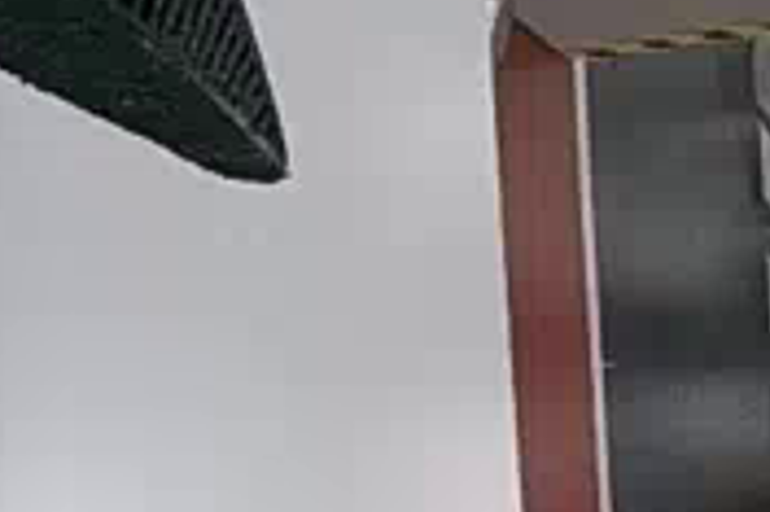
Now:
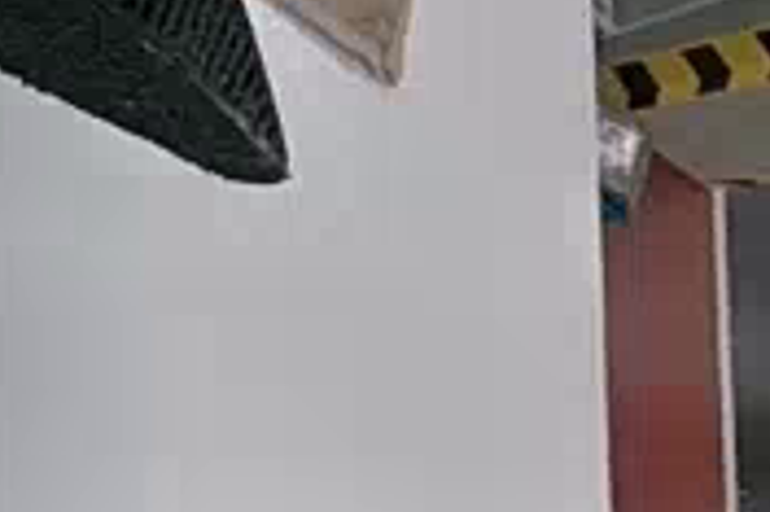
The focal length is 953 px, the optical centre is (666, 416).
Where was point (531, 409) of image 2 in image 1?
[443, 243]
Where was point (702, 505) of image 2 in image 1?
[570, 379]
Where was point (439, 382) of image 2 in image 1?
[366, 212]
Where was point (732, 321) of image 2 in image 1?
[596, 197]
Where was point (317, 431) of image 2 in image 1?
[270, 246]
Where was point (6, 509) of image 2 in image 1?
[38, 291]
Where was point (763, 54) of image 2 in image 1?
out of view
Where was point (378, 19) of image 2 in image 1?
out of view
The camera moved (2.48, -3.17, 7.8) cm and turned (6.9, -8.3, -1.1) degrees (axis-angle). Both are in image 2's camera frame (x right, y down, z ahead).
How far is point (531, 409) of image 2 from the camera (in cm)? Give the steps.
Match in image 1: (443, 243)
Lens distortion: small
Without the rotation = (443, 243) rotated by (-6.9, 8.3, 1.1) degrees = (589, 360)
Parallax in x = 589 - 531 = 58 px
Pixels from centre = 589 - 666 = -77 px
Depth = (focal length × move right - pixels from centre × move ahead) / parallax = (953 × 2.48 - (-77) × 7.8) / 58 = (2363.44 - (-600.6)) / 58 = 2964.04 / 58 = 51.1 cm
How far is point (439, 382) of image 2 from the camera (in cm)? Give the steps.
Match in image 1: (366, 212)
Lens distortion: small
Without the rotation = (366, 212) rotated by (-6.9, 8.3, 1.1) degrees = (519, 330)
Parallax in x = 519 - 439 = 80 px
Pixels from centre = 519 - 666 = -147 px
Depth = (focal length × move right - pixels from centre × move ahead) / parallax = (953 × 2.48 - (-147) × 7.8) / 80 = (2363.44 - (-1146.6)) / 80 = 3510.04 / 80 = 43.9 cm
